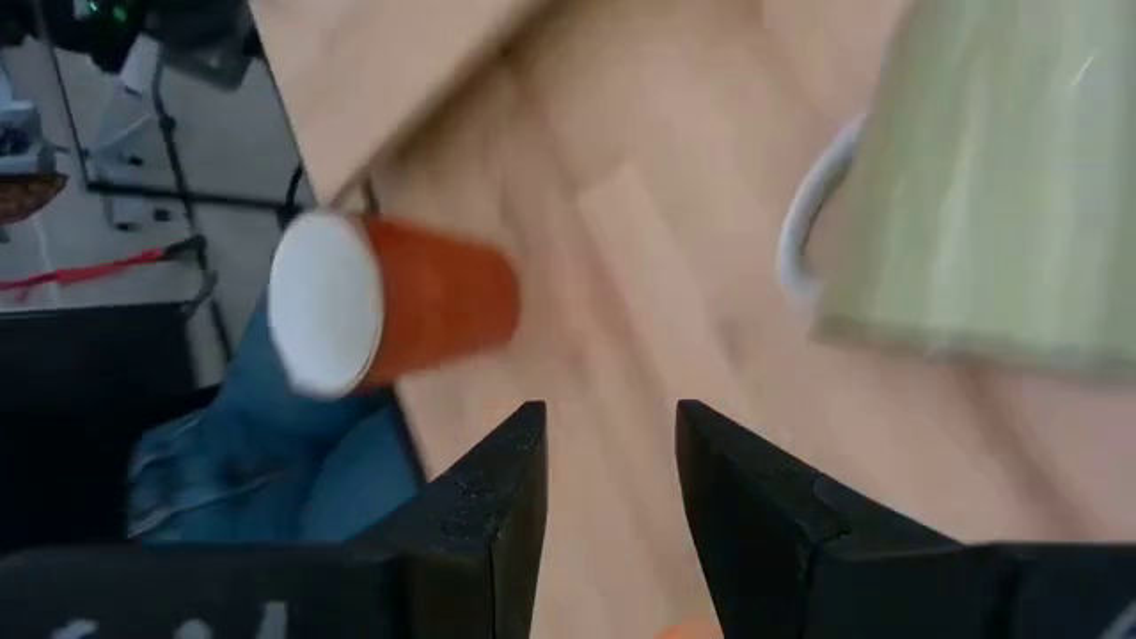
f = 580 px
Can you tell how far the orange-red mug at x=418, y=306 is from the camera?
The camera is 0.279m from the orange-red mug at x=418, y=306.
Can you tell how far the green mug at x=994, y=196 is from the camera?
The camera is 0.163m from the green mug at x=994, y=196.
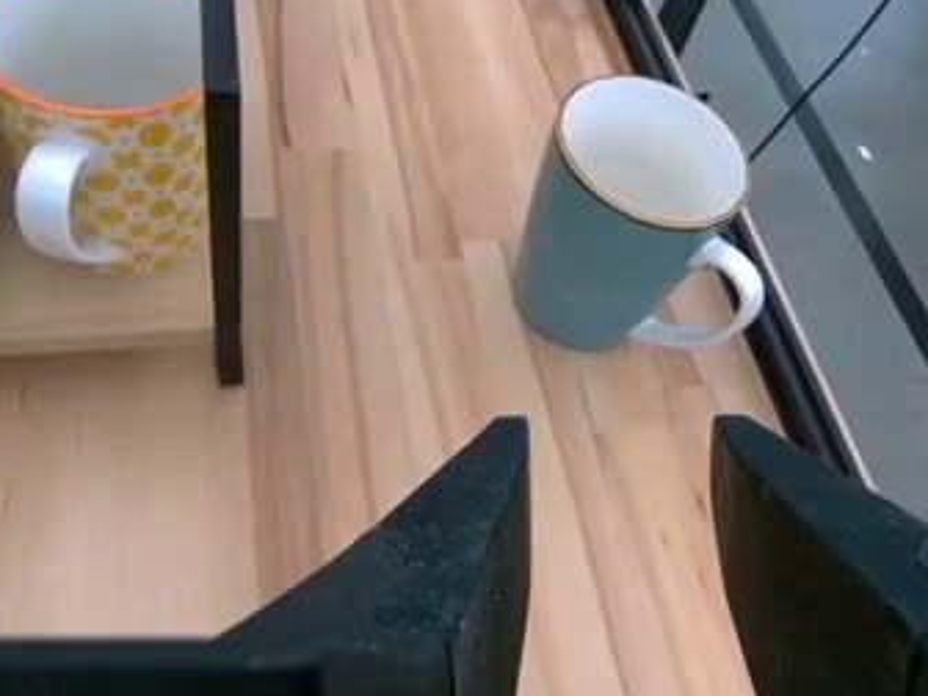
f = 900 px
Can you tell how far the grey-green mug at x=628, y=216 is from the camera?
The camera is 0.385m from the grey-green mug at x=628, y=216.
